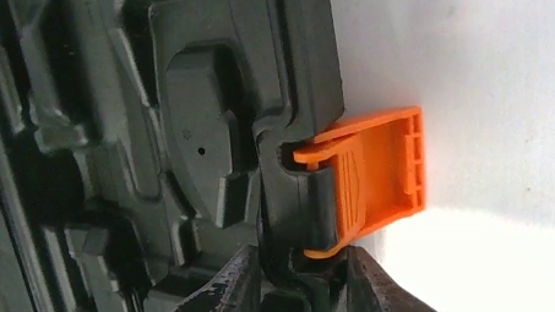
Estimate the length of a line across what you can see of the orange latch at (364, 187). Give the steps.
Actual size ≈ 3.6 cm
Edges: (355, 117), (370, 232)
Size in the image = √((370 − 355)² + (232 − 117)²) = 116 px
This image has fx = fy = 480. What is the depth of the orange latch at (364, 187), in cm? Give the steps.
Distance from the camera = focal length × actual size / size in the image = 480 × 3.6 / 116 = 14.9 cm
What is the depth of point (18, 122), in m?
0.167
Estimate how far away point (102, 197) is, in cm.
18.1
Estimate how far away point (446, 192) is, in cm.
16.5
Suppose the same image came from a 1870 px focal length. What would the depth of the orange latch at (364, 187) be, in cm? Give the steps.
Distance from the camera = focal length × actual size / size in the image = 1870 × 3.6 / 116 = 58.0 cm
